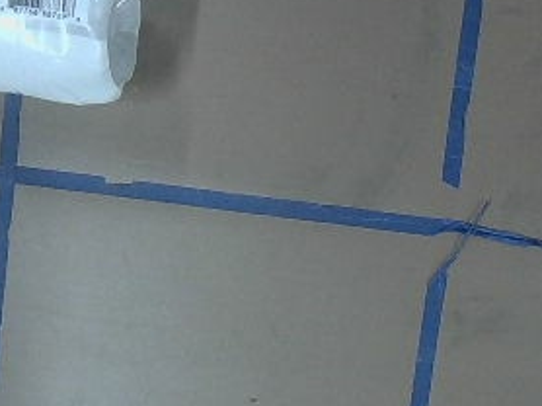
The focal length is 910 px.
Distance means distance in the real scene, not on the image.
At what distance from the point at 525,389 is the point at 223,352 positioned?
171 mm

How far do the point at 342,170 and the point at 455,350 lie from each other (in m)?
0.118

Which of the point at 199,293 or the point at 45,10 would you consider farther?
the point at 199,293

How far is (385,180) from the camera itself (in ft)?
1.628

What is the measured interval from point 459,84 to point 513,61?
3.2 cm

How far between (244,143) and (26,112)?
0.122 meters

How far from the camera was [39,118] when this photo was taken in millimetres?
516

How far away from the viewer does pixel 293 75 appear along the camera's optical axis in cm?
50.0

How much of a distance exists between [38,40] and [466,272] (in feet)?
0.821

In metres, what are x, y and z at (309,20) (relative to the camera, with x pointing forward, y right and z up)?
(0.499, 0.021, 0.098)

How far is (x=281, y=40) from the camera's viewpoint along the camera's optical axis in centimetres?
50.0

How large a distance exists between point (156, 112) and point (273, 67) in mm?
69

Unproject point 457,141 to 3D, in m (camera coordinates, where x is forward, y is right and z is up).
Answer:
(0.492, 0.102, 0.034)

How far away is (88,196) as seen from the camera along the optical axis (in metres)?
0.514

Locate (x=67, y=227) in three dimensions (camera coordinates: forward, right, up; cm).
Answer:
(51.6, -11.3, -1.4)

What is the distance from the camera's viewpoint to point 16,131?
517 millimetres

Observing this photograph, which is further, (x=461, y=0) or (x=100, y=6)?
(x=461, y=0)

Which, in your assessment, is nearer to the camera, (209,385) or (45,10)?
(45,10)

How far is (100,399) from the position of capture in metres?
0.516

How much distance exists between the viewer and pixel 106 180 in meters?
0.513

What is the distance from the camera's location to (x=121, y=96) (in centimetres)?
51.1
